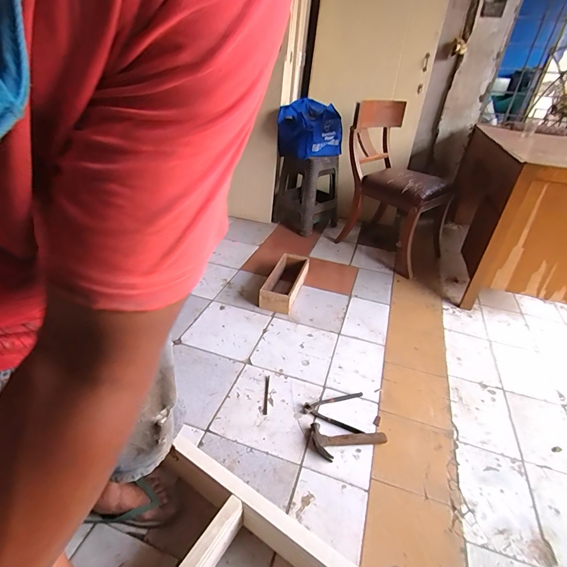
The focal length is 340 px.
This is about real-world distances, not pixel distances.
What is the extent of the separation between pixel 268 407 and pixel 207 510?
366 millimetres

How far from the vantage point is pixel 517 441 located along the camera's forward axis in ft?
3.714

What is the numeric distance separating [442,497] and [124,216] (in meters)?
1.159

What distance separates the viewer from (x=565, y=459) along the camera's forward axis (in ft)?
3.558

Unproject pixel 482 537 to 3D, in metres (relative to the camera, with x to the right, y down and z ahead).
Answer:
(0.526, 0.671, 0.892)

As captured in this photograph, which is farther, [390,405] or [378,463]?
[390,405]

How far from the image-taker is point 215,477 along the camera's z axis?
847mm

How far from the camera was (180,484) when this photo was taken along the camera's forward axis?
946 millimetres

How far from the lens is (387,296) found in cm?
178.9

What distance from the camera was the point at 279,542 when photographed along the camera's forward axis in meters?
0.784

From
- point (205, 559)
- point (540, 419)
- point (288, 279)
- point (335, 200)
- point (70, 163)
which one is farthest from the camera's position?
point (335, 200)

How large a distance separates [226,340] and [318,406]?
48.4 centimetres

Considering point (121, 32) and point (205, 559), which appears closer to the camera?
point (121, 32)

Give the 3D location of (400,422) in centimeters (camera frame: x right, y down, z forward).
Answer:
(40.1, 47.7, 116.2)

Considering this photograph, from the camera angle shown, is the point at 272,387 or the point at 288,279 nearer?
the point at 272,387

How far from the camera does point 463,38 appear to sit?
215.1 cm

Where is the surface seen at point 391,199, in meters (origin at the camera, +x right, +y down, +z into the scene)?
(0.617, -0.477, 1.923)

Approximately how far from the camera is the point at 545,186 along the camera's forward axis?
137.2 centimetres

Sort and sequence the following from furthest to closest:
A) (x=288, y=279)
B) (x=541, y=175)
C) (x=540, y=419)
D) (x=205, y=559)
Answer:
(x=288, y=279), (x=541, y=175), (x=540, y=419), (x=205, y=559)

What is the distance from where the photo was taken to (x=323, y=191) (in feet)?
7.708

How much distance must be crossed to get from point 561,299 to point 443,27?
1.762 m

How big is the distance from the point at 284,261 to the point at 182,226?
167.6cm

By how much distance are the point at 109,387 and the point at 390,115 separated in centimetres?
233.1
